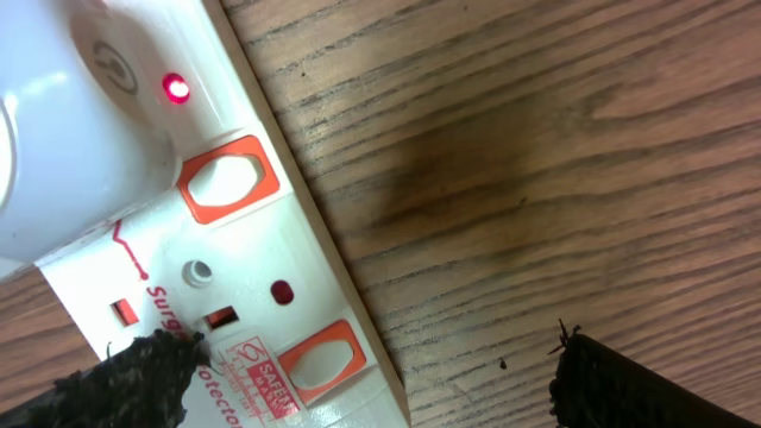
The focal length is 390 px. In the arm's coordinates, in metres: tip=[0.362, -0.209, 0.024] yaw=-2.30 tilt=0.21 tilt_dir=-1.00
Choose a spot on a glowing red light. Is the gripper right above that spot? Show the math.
Glowing red light: pixel (175, 85)
Spot straight below the gripper: (372, 311)
Error right in the image ~ -0.045 m
Error up in the image ~ 0.063 m
Image right, in the arm's axes = (cos(yaw), sin(yaw)) = (cos(-2.30), sin(-2.30)) = (-0.666, -0.746)
Image up, in the arm's axes = (-sin(yaw), cos(yaw)) = (0.746, -0.666)
Move = error right * image right + error up * image up = -0.045 * (-0.666, -0.746) + 0.063 * (0.746, -0.666) = (0.077, -0.008) m
New position = tip + move = (0.362, -0.209) + (0.077, -0.008) = (0.439, -0.217) m
Length of the move = sqrt(0.077**2 + (-0.008)**2) = 0.077 m
Lined up (within 0.02 m)? 0.077 >= 0.02, so no
